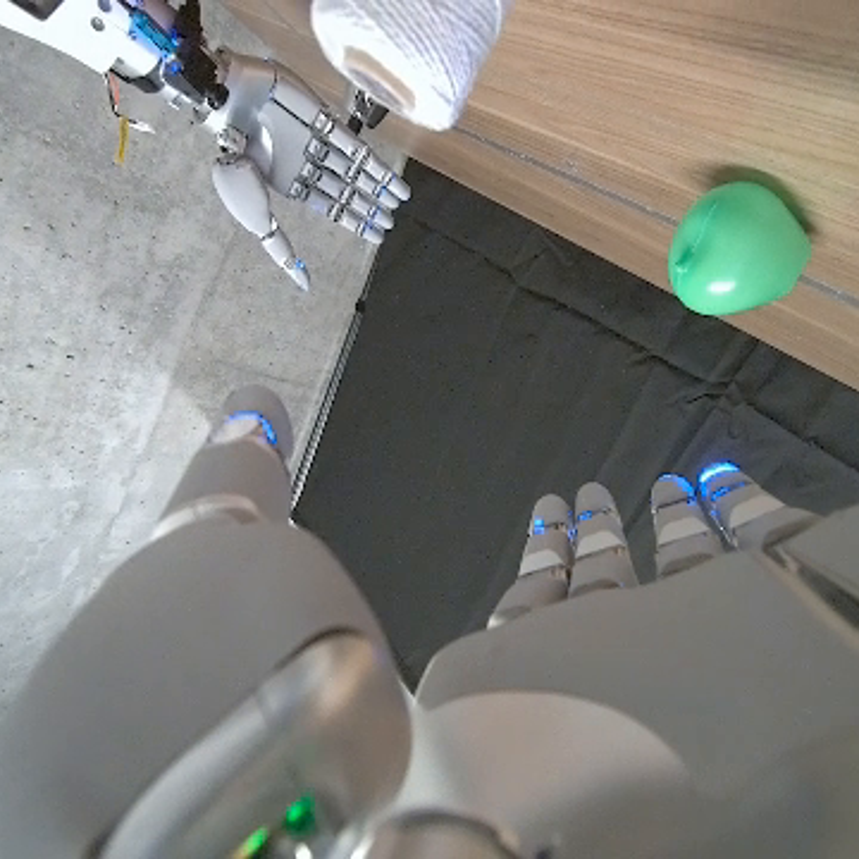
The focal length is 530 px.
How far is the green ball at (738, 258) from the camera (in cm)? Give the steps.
Real size ≈ 7.1 cm
Edges: (691, 211), (777, 297)
Size in pixels = sqrt((777 - 691)^2 + (297 - 211)^2) = 122 px
Distance from the camera = focal length * real size / size in pixels = 530 * 7.1 / 122 = 30.8 cm
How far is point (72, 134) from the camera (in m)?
0.745
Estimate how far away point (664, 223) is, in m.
0.470
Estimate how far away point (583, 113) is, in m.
0.371
